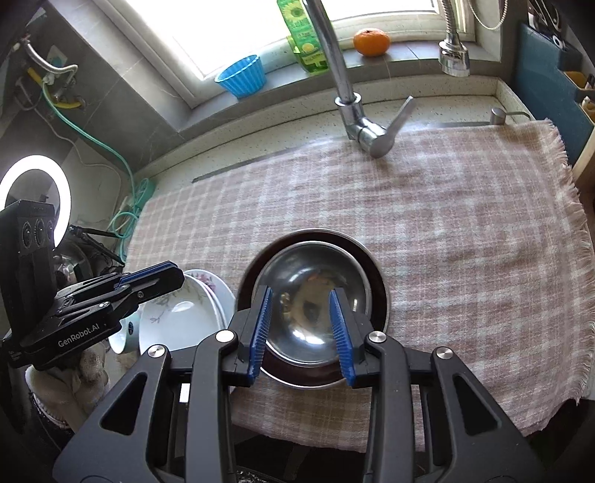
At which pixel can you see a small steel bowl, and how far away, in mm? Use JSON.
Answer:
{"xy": [312, 294], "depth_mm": 208}

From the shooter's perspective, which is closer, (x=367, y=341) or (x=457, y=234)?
(x=367, y=341)

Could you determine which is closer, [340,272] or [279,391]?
[340,272]

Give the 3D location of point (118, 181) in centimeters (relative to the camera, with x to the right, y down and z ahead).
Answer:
(-66.2, -19.6, 63.8)

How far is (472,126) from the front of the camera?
0.930 ft

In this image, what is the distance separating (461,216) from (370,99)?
1.016ft

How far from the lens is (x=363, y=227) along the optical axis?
0.894 feet

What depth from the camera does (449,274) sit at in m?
0.211

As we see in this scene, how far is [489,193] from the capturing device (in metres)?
0.218

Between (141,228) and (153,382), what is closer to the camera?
(153,382)

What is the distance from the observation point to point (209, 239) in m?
0.367

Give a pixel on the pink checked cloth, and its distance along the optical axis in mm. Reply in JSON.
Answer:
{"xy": [446, 223], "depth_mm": 232}

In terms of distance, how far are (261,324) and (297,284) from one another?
0.123m

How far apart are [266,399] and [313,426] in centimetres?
6.9

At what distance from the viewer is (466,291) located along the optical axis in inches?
7.71

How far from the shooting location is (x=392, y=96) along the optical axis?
0.376m

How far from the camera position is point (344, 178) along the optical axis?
12.27 inches

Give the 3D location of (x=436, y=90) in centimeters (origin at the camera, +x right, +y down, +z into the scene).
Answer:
(28.2, -29.5, 33.5)

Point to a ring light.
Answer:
[37, 193]

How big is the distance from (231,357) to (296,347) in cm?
13.4
